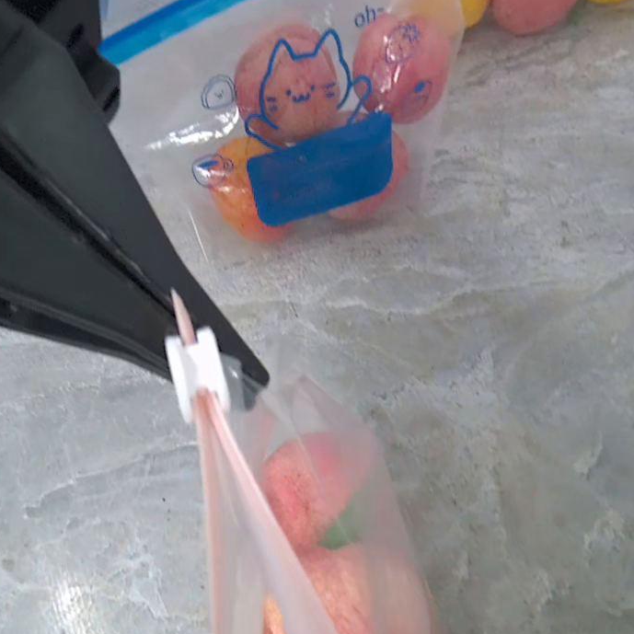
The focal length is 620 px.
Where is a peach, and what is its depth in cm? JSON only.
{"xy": [406, 50], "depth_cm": 35.4}
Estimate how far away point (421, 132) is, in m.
0.392
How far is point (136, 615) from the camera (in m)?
0.365
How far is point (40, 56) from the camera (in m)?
0.115
